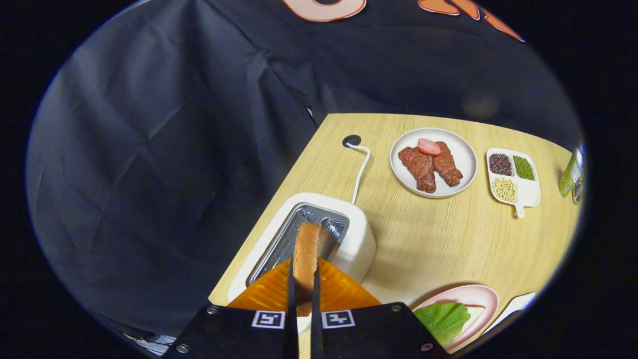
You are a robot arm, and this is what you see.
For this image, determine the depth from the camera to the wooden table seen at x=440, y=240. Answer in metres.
approximately 0.29 m
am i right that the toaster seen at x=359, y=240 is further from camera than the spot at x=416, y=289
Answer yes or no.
no
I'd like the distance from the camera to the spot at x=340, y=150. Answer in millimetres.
approximately 539 mm
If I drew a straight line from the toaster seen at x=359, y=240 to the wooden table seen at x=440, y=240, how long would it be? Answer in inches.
approximately 8 in
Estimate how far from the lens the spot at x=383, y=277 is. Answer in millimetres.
approximately 297 mm
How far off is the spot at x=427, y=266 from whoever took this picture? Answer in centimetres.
approximately 27 cm
